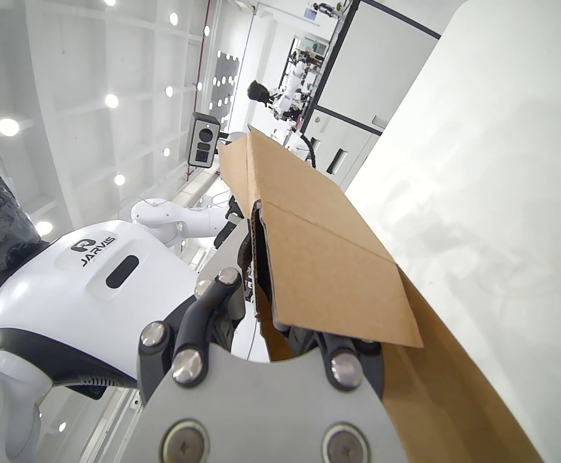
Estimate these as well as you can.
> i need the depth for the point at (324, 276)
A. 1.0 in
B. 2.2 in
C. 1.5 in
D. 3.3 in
D
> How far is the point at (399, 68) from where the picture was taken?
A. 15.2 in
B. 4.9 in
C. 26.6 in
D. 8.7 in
C
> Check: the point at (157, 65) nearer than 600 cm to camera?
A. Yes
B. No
A
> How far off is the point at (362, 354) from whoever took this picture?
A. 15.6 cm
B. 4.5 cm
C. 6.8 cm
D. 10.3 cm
C
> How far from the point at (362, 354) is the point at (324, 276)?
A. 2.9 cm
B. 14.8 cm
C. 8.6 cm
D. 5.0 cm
A
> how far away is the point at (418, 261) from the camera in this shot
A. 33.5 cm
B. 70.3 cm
A
